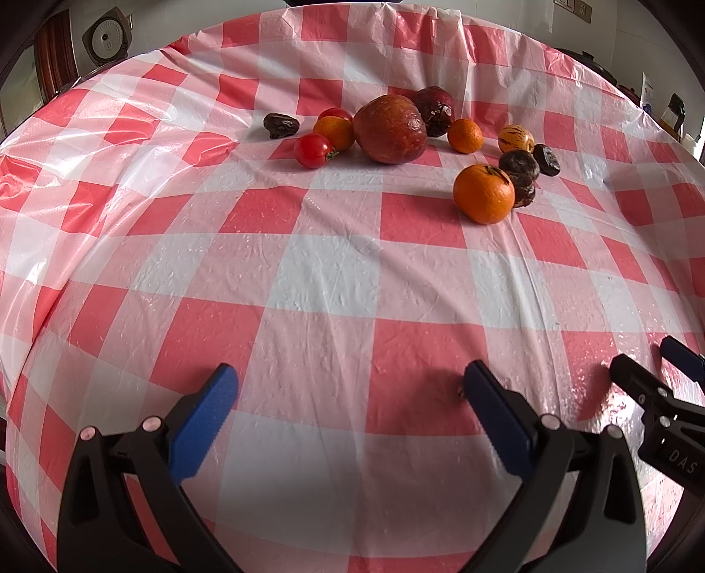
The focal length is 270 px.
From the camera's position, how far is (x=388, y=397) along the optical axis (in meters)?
0.11

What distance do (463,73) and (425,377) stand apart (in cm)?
33.8

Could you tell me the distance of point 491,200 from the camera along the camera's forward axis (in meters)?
0.15

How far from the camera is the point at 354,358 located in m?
0.12

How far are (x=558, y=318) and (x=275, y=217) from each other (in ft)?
0.65

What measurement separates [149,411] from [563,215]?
13.65 inches

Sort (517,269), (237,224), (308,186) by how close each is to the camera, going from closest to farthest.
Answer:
(517,269), (237,224), (308,186)

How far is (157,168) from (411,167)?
10.11 inches

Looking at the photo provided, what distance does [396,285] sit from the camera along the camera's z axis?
144 millimetres

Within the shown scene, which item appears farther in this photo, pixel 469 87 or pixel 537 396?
pixel 469 87

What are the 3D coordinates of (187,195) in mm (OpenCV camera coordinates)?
(-154, -90, 210)

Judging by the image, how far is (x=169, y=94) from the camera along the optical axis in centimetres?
20.5

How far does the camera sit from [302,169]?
0.22m

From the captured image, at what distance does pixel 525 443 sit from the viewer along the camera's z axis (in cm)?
5.8

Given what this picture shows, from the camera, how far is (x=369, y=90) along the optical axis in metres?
0.27

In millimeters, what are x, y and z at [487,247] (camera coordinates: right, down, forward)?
(90, -29, 163)

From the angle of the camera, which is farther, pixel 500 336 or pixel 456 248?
pixel 456 248

